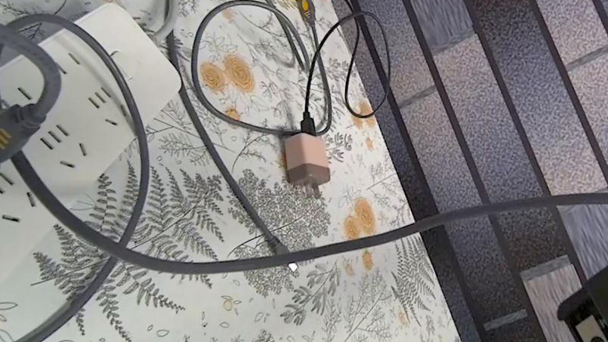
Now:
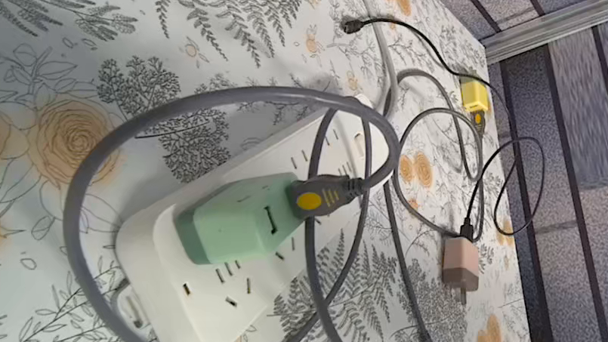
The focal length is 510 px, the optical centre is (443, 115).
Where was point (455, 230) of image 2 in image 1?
[295, 128]
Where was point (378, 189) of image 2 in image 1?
[171, 109]
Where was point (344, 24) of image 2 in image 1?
out of view
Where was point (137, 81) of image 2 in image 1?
out of view
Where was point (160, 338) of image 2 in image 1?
out of view
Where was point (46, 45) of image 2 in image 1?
out of view
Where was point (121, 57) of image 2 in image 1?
out of view
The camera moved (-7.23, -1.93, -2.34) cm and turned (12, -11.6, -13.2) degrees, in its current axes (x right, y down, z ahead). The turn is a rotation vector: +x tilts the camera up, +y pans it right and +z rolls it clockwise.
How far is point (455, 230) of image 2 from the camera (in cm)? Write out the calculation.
Same point in image 1: (295, 128)
Lens distortion: small, but non-square pixels can throw off triangulation
Depth by eye ≈ 59.8 cm
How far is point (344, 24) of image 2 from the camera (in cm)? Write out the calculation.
Same point in image 1: out of view, so can't triangulate
Depth by eye ≈ 48.7 cm
